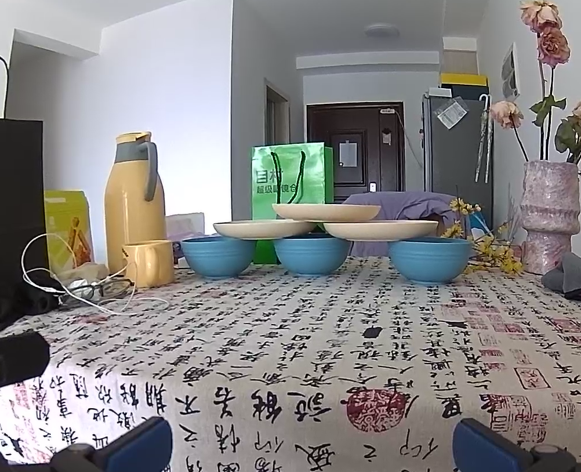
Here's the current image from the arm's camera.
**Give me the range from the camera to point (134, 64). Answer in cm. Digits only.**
333.2

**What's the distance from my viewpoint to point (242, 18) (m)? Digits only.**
3.278

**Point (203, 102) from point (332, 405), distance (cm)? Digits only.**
320.6

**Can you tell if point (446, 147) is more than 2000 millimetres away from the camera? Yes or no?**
yes

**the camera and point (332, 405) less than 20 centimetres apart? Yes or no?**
no

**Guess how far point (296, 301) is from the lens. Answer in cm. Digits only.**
57.4

